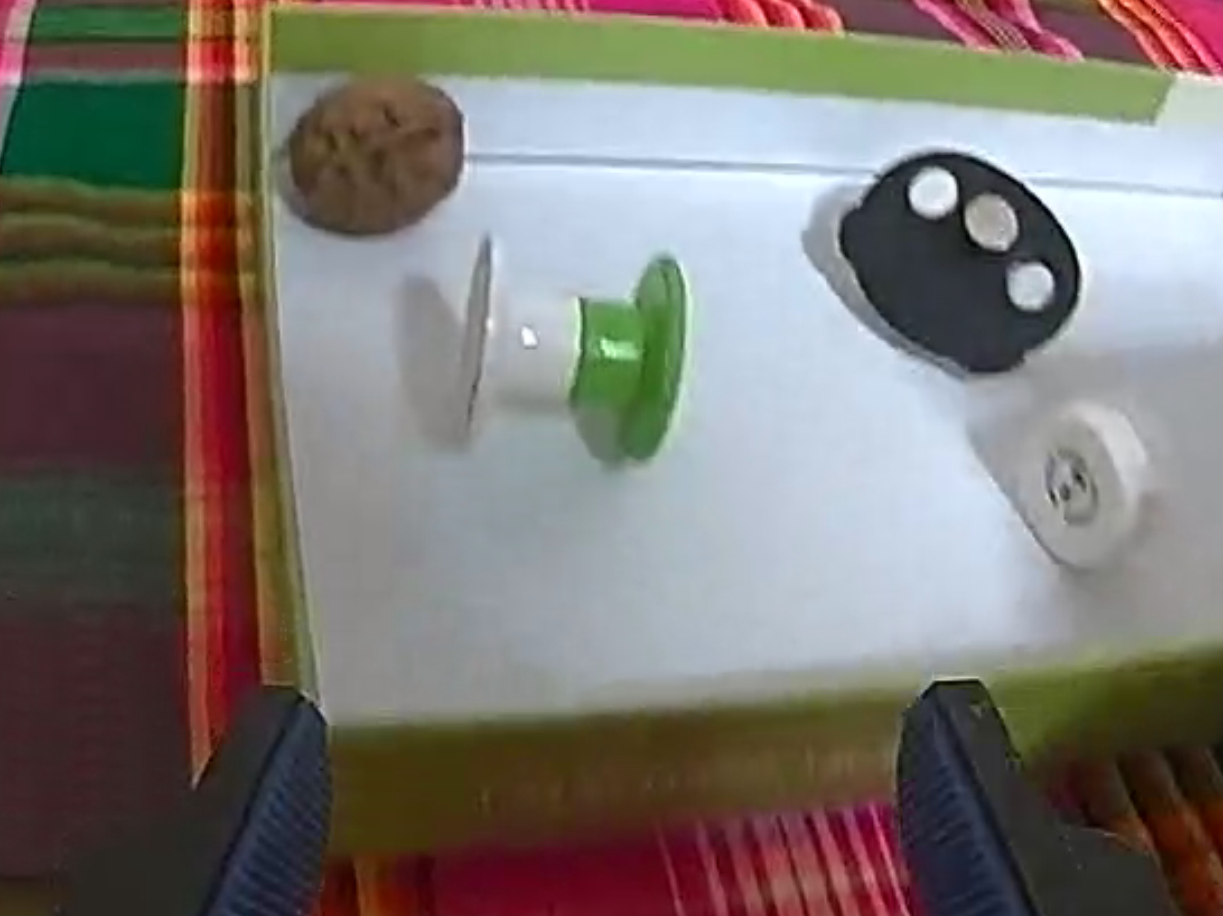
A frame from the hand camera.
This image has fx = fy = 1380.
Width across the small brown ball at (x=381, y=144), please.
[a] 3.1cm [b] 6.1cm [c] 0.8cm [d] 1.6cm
a
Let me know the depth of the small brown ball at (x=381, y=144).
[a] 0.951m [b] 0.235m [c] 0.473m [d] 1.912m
b
